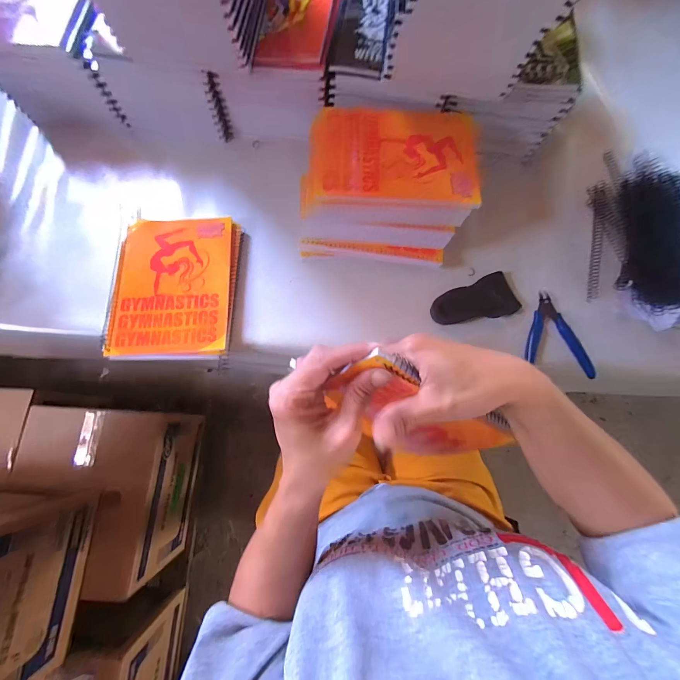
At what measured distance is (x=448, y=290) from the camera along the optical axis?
40.9cm

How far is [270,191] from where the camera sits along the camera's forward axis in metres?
0.47

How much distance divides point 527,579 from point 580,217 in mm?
491

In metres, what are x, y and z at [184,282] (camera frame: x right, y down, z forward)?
(-0.206, -0.077, 0.406)

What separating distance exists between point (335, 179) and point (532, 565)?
407 millimetres

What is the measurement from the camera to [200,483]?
101.0 cm

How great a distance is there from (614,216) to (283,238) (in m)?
0.49

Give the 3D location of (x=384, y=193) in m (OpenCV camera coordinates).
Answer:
(0.053, -0.177, 0.368)

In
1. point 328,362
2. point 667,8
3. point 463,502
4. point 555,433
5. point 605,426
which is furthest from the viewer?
point 605,426

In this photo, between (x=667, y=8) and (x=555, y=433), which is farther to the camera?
(x=667, y=8)

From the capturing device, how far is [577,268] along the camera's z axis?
0.44 m

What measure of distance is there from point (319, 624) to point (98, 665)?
2.627ft

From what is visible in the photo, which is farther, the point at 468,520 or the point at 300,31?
the point at 300,31

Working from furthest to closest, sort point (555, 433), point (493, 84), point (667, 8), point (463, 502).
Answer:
1. point (667, 8)
2. point (463, 502)
3. point (493, 84)
4. point (555, 433)

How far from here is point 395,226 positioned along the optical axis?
0.39 metres

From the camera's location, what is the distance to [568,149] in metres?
0.48

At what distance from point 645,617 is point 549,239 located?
1.426ft

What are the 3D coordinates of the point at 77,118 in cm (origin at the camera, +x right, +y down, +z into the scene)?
(-40.5, -34.3, 47.2)

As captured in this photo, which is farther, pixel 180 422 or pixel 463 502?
pixel 180 422

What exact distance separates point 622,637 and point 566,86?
1.774 feet

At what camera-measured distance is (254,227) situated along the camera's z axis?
448 millimetres

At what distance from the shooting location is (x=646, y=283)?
437mm

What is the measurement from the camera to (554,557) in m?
0.23
